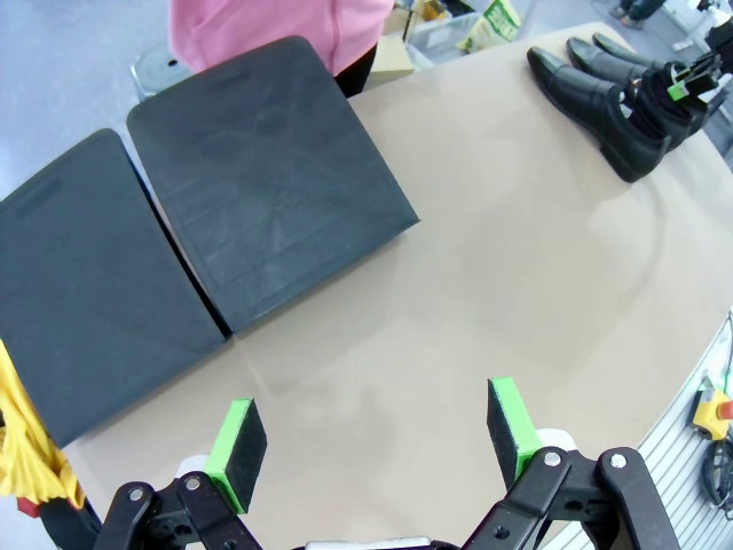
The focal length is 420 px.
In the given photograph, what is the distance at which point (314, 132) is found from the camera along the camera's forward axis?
1.303ft

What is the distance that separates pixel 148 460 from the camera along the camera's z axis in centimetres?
36.9

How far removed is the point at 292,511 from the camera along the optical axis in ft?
1.230

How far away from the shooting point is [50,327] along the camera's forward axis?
31.2cm

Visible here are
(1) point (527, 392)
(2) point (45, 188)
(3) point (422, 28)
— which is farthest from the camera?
(3) point (422, 28)

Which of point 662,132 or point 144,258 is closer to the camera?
point 144,258

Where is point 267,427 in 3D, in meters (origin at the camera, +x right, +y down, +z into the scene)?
(-0.103, 0.149, 0.398)

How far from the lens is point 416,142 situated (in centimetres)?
52.0

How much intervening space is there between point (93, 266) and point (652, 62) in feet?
2.993

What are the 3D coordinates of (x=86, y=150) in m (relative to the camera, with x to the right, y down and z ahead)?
(-0.281, -0.130, 0.332)

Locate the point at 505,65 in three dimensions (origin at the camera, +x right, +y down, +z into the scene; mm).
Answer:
(223, -353, 593)

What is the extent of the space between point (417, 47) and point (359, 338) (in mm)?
1686

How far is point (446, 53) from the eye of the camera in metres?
1.756

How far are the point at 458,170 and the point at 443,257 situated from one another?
0.411ft

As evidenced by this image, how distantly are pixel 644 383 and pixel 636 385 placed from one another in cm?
1.6

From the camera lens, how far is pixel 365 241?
15.83 inches

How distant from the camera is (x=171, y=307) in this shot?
1.144 feet

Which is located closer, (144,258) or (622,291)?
(144,258)

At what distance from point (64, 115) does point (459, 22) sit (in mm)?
1892

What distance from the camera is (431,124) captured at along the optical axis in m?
0.533

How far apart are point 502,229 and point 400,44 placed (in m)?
1.287

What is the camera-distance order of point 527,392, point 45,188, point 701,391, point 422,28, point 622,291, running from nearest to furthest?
point 45,188
point 527,392
point 622,291
point 701,391
point 422,28

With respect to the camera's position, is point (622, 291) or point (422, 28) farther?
point (422, 28)
